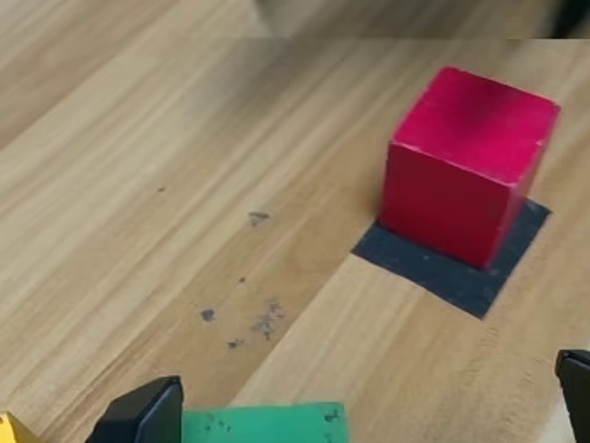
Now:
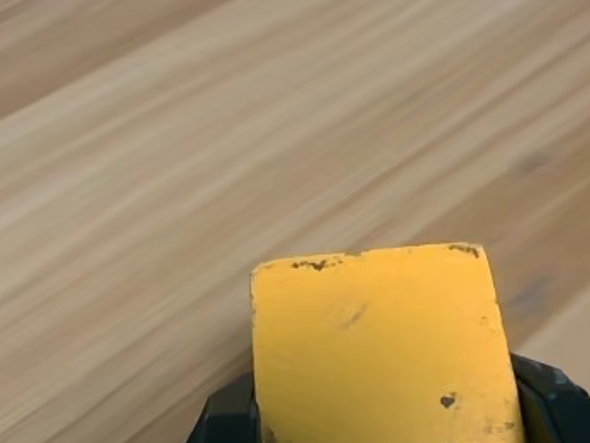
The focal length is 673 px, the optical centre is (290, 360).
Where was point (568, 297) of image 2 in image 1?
[293, 315]
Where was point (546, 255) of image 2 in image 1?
[274, 286]
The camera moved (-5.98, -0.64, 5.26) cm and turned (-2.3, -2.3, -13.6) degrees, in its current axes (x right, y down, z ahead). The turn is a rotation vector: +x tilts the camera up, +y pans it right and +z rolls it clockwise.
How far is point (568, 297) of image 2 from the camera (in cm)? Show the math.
In image 1: (293, 315)
Lens distortion: small
Corrected for the turn = (293, 315) rotated by (2.3, 2.3, 13.6) degrees = (334, 293)
Disparity in x = 334 - 568 = -234 px
Pixels from centre = 334 - 290 = 44 px
Depth = (focal length · move right - pixels from centre · move ahead) / disparity = (673 · (-5.98) - 44 · 5.26) / (-234) = (-4024.54 - 231.44) / (-234) = -4255.98 / (-234) = 18.2 cm
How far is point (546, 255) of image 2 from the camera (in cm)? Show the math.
In image 1: (274, 286)
Lens distortion: small
Corrected for the turn = (274, 286) rotated by (2.3, 2.3, 13.6) degrees = (322, 260)
Disparity in x = 322 - 546 = -224 px
Pixels from centre = 322 - 290 = 32 px
Depth = (focal length · move right - pixels from centre · move ahead) / disparity = (673 · (-5.98) - 32 · 5.26) / (-224) = (-4024.54 - 168.32) / (-224) = -4192.86 / (-224) = 18.7 cm
